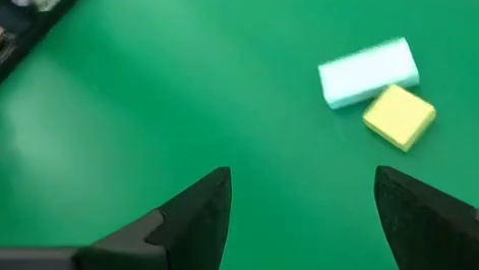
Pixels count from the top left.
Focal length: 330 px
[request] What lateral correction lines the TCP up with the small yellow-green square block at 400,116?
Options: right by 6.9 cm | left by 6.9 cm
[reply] right by 6.9 cm
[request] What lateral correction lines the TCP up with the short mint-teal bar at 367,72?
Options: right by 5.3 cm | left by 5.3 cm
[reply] right by 5.3 cm
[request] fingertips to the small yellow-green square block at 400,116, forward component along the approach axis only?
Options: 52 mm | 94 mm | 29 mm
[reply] 94 mm
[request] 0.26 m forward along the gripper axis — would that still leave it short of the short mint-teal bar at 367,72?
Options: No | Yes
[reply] No
